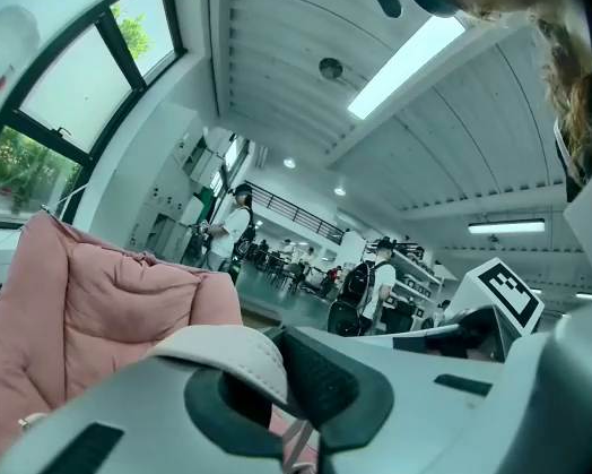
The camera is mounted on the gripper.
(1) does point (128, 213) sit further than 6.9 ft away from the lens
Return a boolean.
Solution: False
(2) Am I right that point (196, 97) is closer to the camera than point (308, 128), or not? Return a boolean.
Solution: True
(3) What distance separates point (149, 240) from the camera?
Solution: 4.5 ft.
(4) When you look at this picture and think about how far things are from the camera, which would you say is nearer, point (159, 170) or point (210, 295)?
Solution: Point (210, 295).
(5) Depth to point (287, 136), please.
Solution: 8.5 ft.
